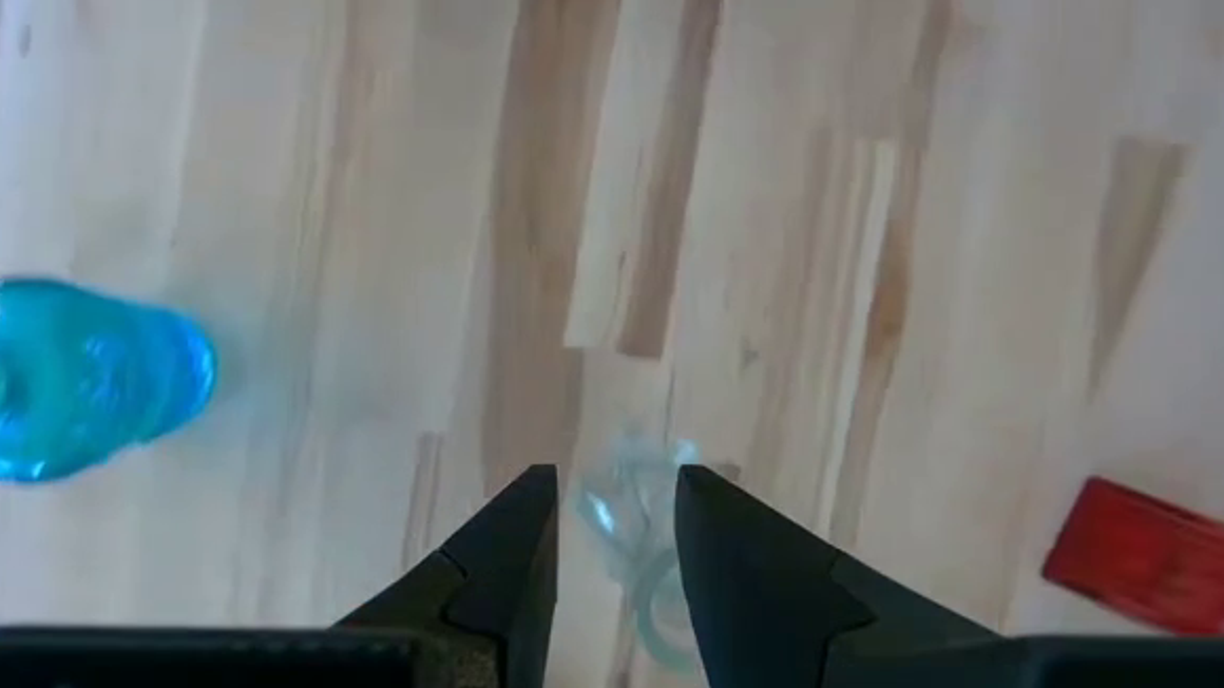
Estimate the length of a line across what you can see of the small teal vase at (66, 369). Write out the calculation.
Actual span: about 6.7 cm
Opposite edges: (66, 283), (66, 475)
Span in pixels = 475 - 283 = 192 px
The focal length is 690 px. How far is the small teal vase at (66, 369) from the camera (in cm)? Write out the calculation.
Depth = focal length * actual span / span in pixels = 690 * 6.7 / 192 = 24.1 cm
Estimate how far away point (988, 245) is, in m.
0.302
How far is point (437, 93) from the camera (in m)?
0.298
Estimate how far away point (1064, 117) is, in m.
0.299
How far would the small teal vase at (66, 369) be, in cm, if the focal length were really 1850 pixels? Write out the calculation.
Depth = focal length * actual span / span in pixels = 1850 * 6.7 / 192 = 64.6 cm
